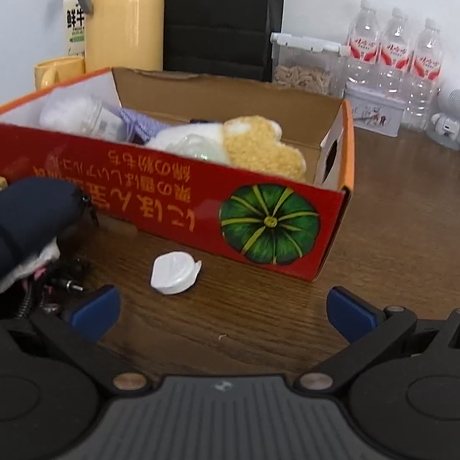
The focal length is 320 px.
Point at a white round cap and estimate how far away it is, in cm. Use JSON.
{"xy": [175, 270], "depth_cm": 18.4}
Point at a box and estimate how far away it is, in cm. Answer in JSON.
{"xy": [374, 112], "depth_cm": 45.4}
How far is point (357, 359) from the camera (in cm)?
6.3
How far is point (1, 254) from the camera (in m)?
0.136
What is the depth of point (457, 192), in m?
0.330
